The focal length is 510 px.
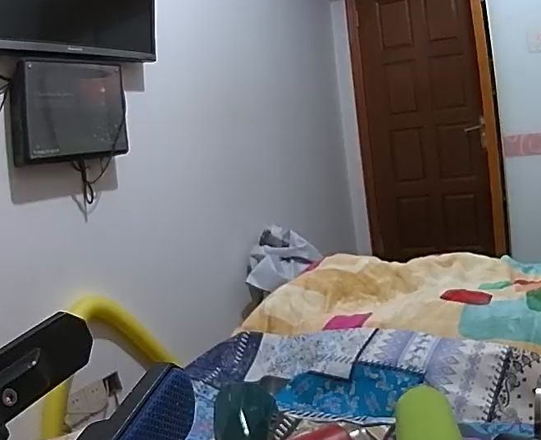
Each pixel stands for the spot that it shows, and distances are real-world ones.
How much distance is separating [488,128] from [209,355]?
1738mm

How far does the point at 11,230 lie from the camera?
131.3 centimetres

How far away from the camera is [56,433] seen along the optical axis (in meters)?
1.326

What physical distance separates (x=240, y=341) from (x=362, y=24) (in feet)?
8.560

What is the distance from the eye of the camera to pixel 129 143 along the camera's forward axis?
5.638 feet

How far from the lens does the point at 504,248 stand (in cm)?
218.2

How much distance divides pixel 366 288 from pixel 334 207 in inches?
77.49

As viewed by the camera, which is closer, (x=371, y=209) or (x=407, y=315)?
(x=407, y=315)

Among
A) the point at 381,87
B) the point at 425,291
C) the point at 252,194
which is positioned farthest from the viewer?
the point at 381,87

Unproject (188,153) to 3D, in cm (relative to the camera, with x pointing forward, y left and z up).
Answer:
(197.7, 32.7, 25.5)

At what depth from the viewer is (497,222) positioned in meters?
2.180

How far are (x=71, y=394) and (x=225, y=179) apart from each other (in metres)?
1.109

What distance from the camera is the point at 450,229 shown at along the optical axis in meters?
2.946

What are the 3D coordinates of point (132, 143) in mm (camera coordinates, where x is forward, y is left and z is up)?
(1732, 495, 263)

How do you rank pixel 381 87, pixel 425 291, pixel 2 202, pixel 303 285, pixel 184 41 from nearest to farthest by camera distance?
pixel 425 291, pixel 303 285, pixel 2 202, pixel 184 41, pixel 381 87

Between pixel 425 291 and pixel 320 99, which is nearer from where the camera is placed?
pixel 425 291

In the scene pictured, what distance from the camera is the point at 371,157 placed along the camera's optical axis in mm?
3166

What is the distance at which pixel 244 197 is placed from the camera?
7.465ft

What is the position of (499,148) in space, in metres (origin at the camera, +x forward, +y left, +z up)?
(2.152, -1.043, 0.336)

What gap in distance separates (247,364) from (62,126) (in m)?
0.899

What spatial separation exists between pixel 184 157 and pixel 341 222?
138.9 cm

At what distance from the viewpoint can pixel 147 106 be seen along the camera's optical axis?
5.899 feet
